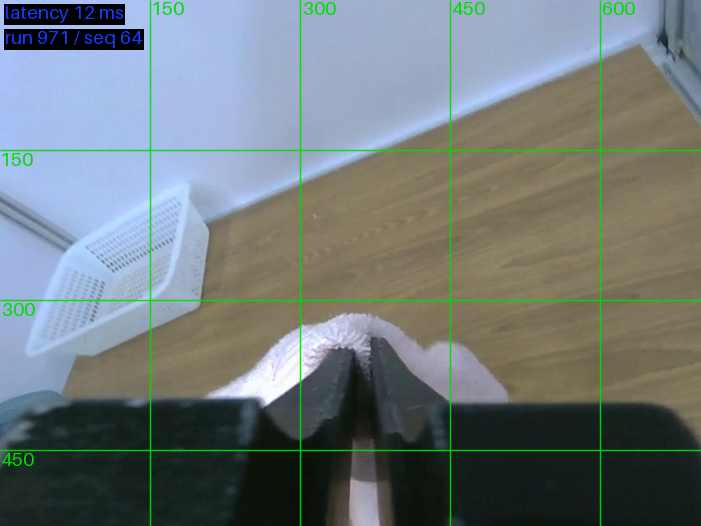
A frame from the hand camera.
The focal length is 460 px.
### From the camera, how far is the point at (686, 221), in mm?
449

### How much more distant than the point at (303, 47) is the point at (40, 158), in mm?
174

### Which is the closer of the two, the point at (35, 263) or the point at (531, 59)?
point at (531, 59)

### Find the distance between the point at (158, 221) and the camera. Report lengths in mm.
930

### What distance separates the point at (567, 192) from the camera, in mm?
530

